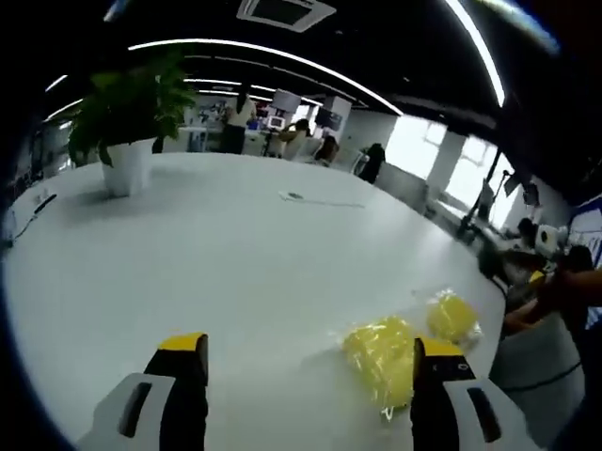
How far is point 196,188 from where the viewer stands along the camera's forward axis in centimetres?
41.3

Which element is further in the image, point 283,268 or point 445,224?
point 445,224

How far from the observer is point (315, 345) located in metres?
0.185

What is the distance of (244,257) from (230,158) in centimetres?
67.5

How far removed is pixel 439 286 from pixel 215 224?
45.4 centimetres

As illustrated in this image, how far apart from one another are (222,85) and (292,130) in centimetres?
437.0

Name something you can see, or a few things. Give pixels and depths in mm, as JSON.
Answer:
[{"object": "white table", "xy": [215, 254], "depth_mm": 254}]

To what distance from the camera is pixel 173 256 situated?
0.221 meters

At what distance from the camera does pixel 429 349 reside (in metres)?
0.081

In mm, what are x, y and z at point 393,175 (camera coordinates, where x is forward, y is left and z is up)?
(1419, -656, 542)

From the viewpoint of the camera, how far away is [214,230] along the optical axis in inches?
11.69

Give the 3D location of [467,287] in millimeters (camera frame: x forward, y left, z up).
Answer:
(380, -394, -112)

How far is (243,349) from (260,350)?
1.6cm

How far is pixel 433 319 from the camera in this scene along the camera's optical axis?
0.788ft

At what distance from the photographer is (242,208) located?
0.391 m

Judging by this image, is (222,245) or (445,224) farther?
(445,224)

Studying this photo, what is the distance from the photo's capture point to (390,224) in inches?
23.02

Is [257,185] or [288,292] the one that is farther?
[257,185]
